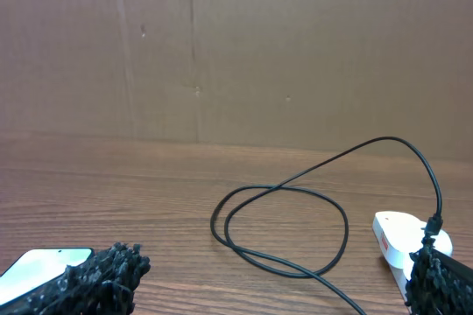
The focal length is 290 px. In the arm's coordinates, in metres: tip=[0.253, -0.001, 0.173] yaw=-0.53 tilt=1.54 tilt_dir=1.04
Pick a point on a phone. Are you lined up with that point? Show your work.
Phone: at (39, 266)
Going straight down, the gripper lands: below the picture
Error right in the picture ≈ -0.246 m
Error up in the picture ≈ 0.147 m
Picture right, in the arm's axes = (cos(yaw), sin(yaw)) = (cos(-0.53), sin(-0.53)) = (0.863, -0.506)
Picture up, in the arm's axes = (-sin(yaw), cos(yaw)) = (0.506, 0.863)
Move = error right * picture right + error up * picture up = -0.246 * (0.863, -0.506) + 0.147 * (0.506, 0.863) = (-0.138, 0.251) m
New position = tip + move = (0.253, -0.001) + (-0.138, 0.251) = (0.115, 0.250) m
Length of the move = sqrt((-0.138)^2 + 0.251^2) = 0.286 m
Lined up (within 0.02 m)? 0.286 >= 0.02, so no
